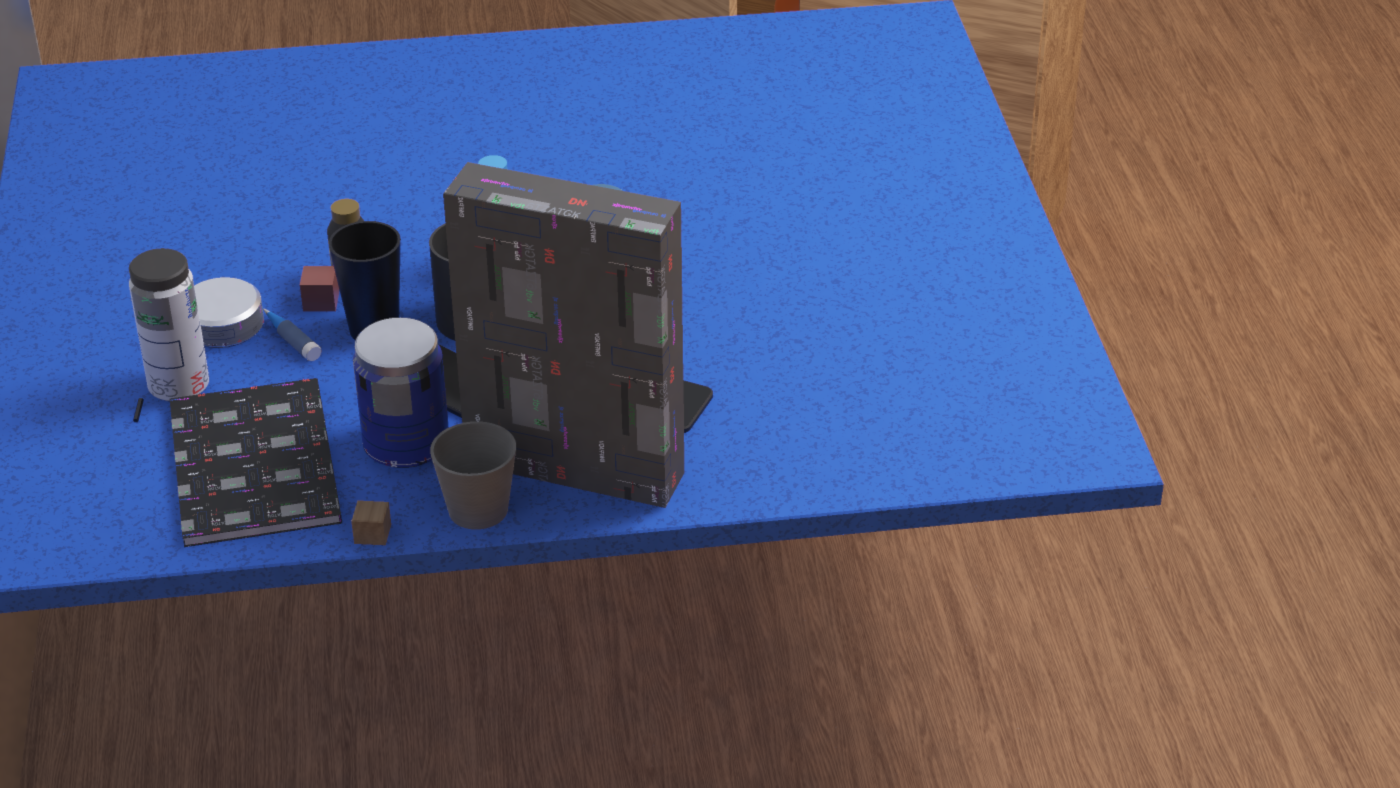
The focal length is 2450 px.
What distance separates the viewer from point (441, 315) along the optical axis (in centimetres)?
254.1

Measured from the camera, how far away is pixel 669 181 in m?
2.783

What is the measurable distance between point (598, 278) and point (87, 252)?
0.758m

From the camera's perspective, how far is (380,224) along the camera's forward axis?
2519mm

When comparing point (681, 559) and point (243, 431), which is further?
point (681, 559)

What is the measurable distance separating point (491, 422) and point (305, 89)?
2.528 ft

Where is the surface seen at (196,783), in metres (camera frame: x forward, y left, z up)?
(2.917, 0.600, -0.464)

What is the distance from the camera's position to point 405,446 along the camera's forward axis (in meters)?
2.362

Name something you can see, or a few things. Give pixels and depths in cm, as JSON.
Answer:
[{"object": "jar", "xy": [168, 324], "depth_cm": 240.4}, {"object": "cup", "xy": [367, 272], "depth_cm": 247.6}]

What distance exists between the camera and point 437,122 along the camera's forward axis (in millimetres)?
2886

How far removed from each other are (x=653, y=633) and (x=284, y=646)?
0.467 m

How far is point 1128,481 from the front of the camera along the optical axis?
236.4 cm

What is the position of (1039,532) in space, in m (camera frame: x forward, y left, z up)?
(3.262, -0.452, -0.185)

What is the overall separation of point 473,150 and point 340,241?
0.362 metres

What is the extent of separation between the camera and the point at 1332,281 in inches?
146.05

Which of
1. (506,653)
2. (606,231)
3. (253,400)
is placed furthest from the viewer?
(506,653)

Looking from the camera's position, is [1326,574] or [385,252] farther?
[1326,574]

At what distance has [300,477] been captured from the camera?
2.358 meters
